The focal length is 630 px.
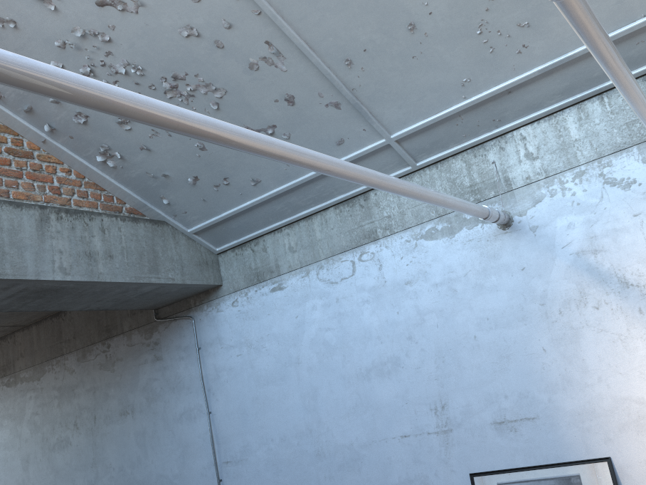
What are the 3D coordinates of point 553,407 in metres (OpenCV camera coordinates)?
(1.74, 1.24, 4.81)

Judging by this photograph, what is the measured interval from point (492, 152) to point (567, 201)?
74cm

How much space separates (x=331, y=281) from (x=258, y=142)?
3567mm

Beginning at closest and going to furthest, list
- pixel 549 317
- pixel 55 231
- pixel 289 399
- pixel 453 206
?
pixel 453 206, pixel 549 317, pixel 55 231, pixel 289 399

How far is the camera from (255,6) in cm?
433

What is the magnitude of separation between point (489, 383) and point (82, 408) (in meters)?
5.47

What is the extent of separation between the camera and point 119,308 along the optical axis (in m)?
6.90

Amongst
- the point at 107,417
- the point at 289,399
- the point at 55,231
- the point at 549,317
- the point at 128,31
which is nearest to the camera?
the point at 128,31

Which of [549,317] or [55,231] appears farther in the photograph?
[55,231]

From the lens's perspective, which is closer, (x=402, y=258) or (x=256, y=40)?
(x=256, y=40)

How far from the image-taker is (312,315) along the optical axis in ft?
20.2

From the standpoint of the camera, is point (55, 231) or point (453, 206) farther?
point (55, 231)

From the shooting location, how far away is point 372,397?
5702 mm

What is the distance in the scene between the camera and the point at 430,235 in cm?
549

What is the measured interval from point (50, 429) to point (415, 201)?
240 inches

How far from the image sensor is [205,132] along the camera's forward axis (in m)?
2.35

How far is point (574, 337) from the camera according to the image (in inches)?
187

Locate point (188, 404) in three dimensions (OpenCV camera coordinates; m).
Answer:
(-1.50, 1.80, 7.04)

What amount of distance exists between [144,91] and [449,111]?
245cm

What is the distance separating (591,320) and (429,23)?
8.08ft

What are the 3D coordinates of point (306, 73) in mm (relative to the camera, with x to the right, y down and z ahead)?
(-128, -1287, 4793)

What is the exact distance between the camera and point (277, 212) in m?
6.28

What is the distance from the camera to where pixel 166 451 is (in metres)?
7.18
